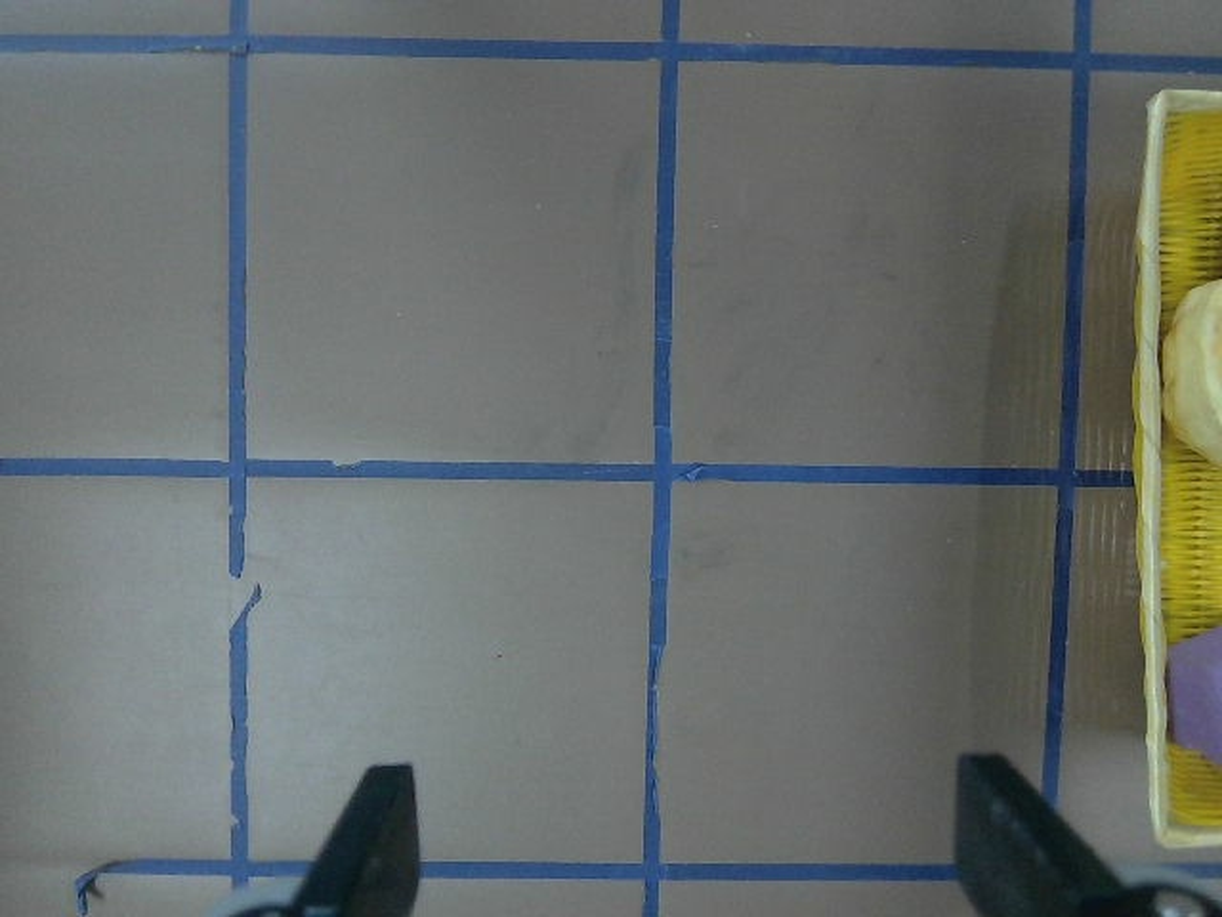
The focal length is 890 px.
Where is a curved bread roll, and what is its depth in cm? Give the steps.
Position in the image: (1194, 339)
Edge pixels: (1192, 291), (1192, 446)
Span in the image = 446 - 291 = 155 px
Physical span ≈ 8.4 cm
Distance from the camera = focal length · physical span / span in the image = 890 · 8.4 / 155 = 48.2 cm
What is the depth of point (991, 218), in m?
0.505
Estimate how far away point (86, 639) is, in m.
0.511
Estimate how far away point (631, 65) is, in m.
0.496
